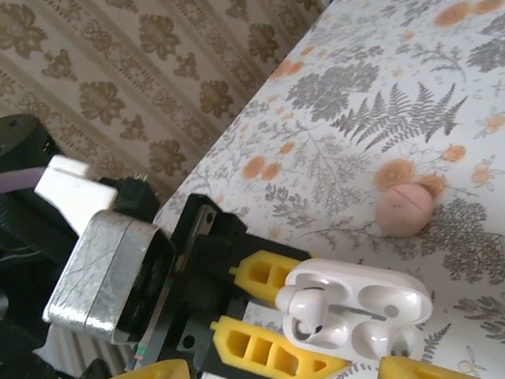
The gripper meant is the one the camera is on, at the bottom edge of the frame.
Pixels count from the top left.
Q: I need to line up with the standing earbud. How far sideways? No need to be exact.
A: 1 cm to the right
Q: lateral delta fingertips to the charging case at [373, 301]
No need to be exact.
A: 4 cm to the right
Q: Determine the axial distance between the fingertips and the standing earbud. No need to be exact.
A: 5 cm
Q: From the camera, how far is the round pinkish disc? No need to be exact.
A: 31 cm
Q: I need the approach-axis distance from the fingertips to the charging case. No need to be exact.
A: 6 cm
